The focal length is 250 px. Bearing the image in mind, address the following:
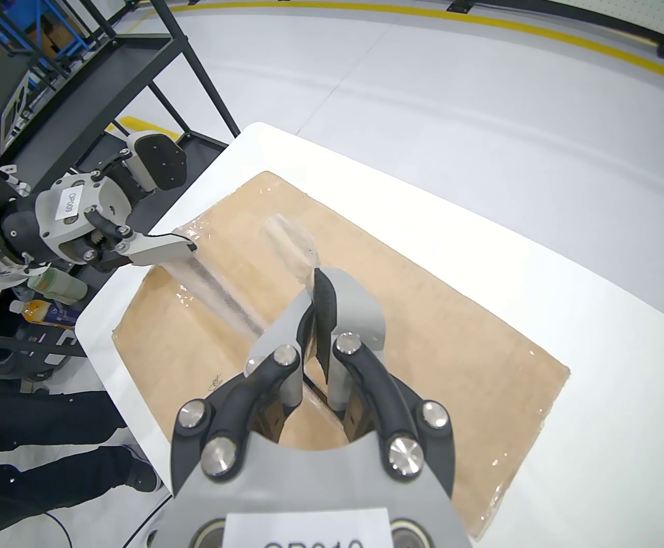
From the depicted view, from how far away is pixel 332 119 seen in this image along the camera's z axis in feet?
4.616

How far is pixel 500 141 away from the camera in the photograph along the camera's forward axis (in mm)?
1134

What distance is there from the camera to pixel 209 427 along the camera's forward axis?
0.067 metres

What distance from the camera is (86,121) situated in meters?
0.470

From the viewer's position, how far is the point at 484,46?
53.83 inches

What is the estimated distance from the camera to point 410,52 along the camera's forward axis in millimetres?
1472

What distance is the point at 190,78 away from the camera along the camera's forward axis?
1821mm

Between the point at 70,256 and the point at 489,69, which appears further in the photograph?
the point at 489,69

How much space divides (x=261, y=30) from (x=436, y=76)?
1547mm

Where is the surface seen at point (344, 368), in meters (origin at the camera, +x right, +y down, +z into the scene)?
(0.005, 0.031, 0.079)

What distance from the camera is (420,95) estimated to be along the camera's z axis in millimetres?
1330

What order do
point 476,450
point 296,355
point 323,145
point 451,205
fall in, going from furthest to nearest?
point 323,145 > point 451,205 > point 476,450 > point 296,355

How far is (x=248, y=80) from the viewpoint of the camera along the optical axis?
5.606 ft

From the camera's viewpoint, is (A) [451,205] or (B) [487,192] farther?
(B) [487,192]

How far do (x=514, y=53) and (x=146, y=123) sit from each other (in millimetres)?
2378

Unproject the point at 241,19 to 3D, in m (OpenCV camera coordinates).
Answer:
(-0.757, -2.246, 2.082)

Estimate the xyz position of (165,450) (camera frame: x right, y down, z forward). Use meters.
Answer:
(-0.232, 0.257, 0.351)

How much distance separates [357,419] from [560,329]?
1.172 ft

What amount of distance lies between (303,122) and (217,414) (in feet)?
5.416

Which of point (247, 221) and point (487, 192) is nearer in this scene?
point (247, 221)

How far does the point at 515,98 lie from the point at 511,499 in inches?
65.23

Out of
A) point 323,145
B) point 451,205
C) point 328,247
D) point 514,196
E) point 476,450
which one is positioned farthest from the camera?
point 323,145

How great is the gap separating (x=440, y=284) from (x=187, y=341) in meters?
0.218
